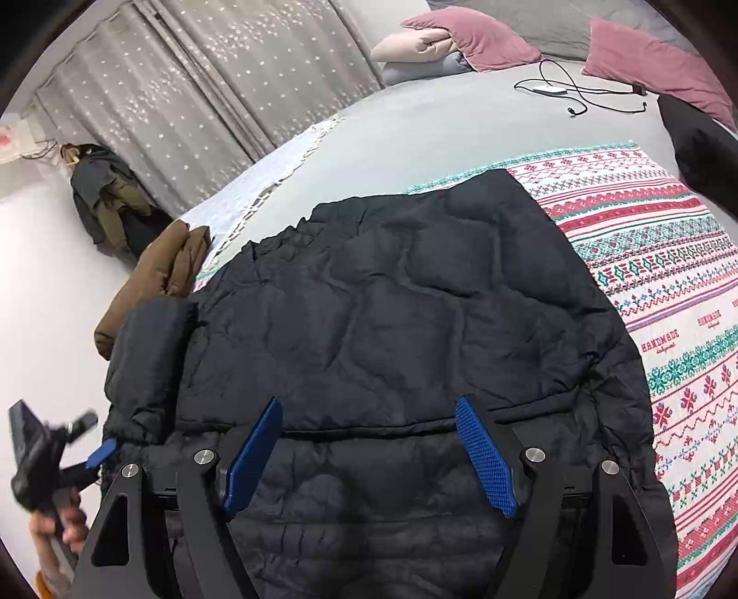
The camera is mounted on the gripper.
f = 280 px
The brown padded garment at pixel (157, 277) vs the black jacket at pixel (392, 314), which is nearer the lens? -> the black jacket
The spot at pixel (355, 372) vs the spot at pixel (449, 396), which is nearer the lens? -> the spot at pixel (449, 396)
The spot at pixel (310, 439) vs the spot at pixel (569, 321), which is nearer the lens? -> the spot at pixel (569, 321)
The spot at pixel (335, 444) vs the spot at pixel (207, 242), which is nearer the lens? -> the spot at pixel (335, 444)
